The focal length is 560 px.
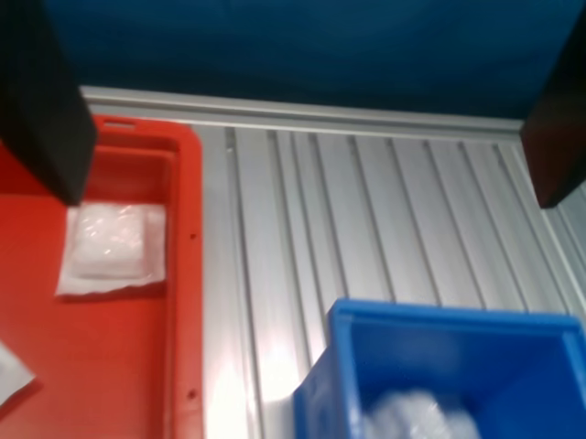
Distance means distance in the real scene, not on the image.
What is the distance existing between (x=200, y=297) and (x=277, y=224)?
150 mm

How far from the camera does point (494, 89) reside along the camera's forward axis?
2.239 feet

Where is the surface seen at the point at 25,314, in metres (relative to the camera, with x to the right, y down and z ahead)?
(-0.181, 0.068, 0.381)

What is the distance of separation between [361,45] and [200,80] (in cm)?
17.6

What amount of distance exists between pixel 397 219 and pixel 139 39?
0.306 m

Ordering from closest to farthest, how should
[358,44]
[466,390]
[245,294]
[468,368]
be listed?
[468,368] < [466,390] < [245,294] < [358,44]

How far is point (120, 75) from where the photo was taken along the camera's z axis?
580 mm

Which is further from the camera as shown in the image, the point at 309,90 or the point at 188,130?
the point at 309,90

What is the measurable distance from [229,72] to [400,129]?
7.55 inches

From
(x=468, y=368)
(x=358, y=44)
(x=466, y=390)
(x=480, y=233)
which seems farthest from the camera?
(x=358, y=44)

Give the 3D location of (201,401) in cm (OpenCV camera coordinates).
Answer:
(-4.9, 10.0, 29.9)

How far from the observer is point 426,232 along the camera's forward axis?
504mm

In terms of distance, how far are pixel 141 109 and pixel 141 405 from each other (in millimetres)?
266

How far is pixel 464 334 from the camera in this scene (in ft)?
1.041

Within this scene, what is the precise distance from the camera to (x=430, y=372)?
364 mm

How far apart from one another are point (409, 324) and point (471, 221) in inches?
9.68

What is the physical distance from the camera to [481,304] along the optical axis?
473 mm

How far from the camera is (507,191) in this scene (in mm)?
558

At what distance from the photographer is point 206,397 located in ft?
1.244

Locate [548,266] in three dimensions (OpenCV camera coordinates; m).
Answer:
(0.233, 0.048, 0.514)

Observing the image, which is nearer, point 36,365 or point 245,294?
point 36,365

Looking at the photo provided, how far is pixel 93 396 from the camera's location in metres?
0.362

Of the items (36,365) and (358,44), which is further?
(358,44)
